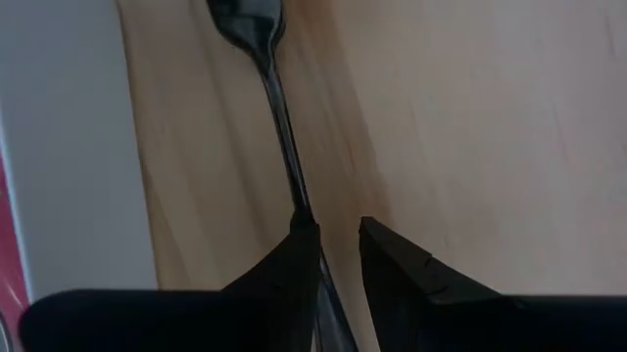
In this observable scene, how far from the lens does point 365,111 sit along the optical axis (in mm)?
115

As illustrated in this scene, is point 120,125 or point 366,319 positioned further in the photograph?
point 120,125

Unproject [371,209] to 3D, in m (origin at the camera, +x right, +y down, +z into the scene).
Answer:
(0.021, 0.011, 0.118)

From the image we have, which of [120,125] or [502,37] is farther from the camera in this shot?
[120,125]

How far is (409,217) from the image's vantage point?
117mm

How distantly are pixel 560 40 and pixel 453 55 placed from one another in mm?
38

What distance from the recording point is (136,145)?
0.498ft

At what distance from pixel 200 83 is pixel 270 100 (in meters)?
0.036

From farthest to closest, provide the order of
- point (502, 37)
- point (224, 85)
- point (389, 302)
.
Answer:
1. point (224, 85)
2. point (502, 37)
3. point (389, 302)

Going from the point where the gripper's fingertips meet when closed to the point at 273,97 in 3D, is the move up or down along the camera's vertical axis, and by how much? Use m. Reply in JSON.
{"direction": "up", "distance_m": 0.051}

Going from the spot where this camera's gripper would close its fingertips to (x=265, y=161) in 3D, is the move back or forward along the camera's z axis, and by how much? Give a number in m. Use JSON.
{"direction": "forward", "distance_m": 0.023}

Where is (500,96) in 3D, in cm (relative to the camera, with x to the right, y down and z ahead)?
(6.6, -3.0, 11.3)

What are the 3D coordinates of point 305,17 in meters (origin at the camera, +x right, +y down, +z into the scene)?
(-0.004, -0.059, 0.114)

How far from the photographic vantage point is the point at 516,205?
116mm

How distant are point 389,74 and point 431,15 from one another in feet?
0.084

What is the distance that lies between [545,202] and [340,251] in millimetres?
78

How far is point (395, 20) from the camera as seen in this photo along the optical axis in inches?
4.43

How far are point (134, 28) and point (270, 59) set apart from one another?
72 millimetres

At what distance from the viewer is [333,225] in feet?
0.408

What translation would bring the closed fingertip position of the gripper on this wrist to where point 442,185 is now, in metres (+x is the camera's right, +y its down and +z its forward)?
(0.036, -0.017, 0.006)

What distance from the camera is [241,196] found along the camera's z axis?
141 millimetres

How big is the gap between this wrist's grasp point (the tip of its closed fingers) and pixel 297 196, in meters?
0.028

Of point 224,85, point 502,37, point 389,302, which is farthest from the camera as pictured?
point 224,85

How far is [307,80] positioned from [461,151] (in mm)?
62

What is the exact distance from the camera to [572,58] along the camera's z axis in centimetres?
11.1

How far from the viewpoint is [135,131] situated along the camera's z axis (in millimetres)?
151
